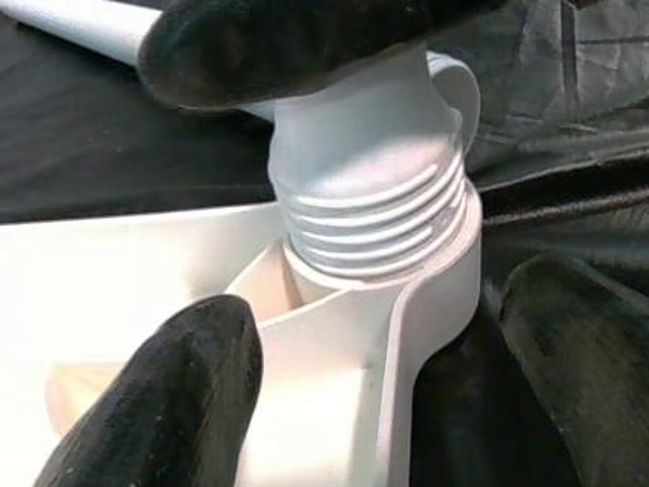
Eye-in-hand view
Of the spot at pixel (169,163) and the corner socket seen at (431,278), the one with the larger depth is the spot at pixel (169,163).
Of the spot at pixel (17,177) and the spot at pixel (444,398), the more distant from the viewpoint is the spot at pixel (17,177).
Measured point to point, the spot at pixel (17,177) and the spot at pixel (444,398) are 214 millimeters apart.
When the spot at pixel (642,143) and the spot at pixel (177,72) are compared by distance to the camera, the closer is the spot at pixel (177,72).
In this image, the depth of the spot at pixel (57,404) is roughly 156 millimeters.
